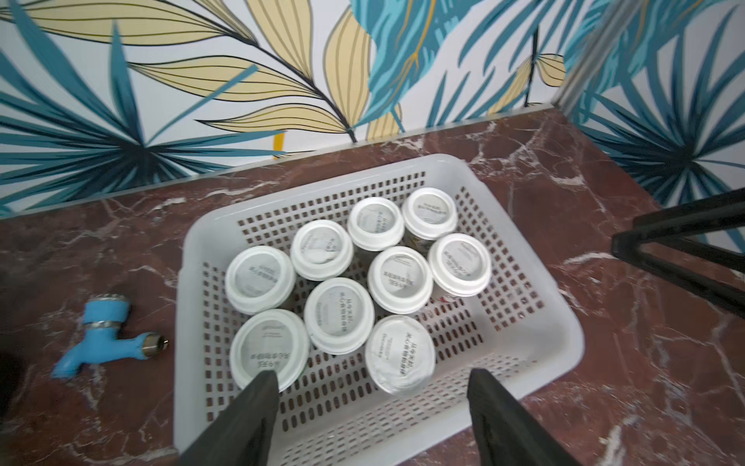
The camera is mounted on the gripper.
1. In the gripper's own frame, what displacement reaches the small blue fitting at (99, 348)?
Measured from the fingertips in the gripper frame, the small blue fitting at (99, 348) lies 30.9 cm to the left, 15.6 cm down and 14.5 cm forward.
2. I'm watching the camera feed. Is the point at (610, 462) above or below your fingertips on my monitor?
The point at (610, 462) appears below the fingertips in the picture.
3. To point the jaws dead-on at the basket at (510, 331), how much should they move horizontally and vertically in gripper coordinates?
The in-plane displacement from the gripper axis to the basket at (510, 331) amounts to 16.2 cm to the right and 14.6 cm down.
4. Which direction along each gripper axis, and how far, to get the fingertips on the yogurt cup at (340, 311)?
Measured from the fingertips in the end effector's frame, the yogurt cup at (340, 311) lies 3.3 cm to the left, 10.6 cm down and 14.7 cm forward.
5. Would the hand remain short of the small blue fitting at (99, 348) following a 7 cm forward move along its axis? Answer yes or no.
yes
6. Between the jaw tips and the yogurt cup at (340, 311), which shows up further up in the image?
The yogurt cup at (340, 311) is further up in the image.
